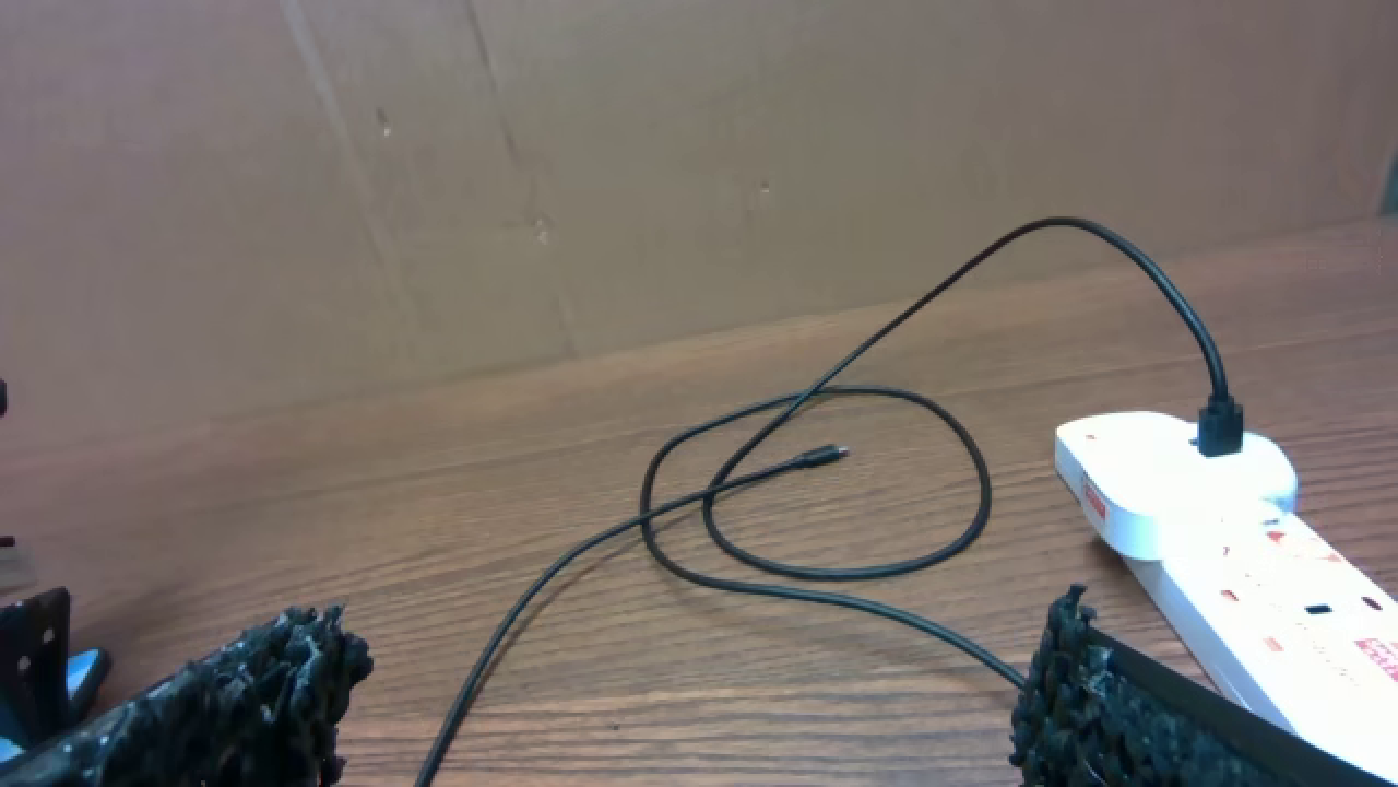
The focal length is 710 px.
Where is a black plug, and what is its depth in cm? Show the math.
Location: (1219, 416)
Endpoints: (1219, 398), (1219, 453)
Span in the image = 453 - 398 = 55 px
Physical span ≈ 2.2 cm
Depth = focal length · physical span / span in the image = 710 · 2.2 / 55 = 28.4 cm
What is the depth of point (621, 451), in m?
0.484
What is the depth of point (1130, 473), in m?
0.285
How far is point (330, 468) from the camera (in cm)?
55.4
